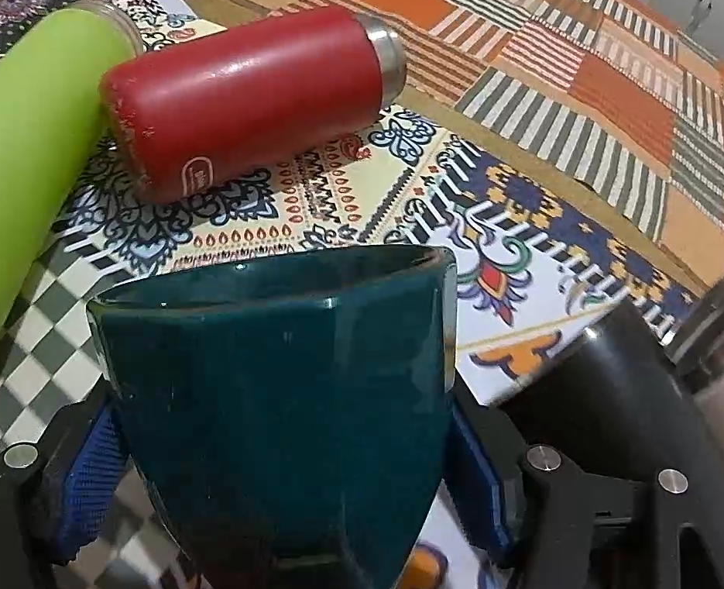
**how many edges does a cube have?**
12 edges

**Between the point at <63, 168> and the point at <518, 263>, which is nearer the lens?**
the point at <63, 168>

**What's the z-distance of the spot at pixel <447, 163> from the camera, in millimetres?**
roughly 226 mm

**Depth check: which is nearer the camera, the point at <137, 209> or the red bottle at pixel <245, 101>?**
the red bottle at pixel <245, 101>

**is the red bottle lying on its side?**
yes, the red bottle is lying on its side.

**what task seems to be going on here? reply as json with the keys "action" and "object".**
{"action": "grasping", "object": "dark teal cup"}

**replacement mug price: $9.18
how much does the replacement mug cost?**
$9.18

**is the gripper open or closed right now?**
it's closed around a dark teal cup.

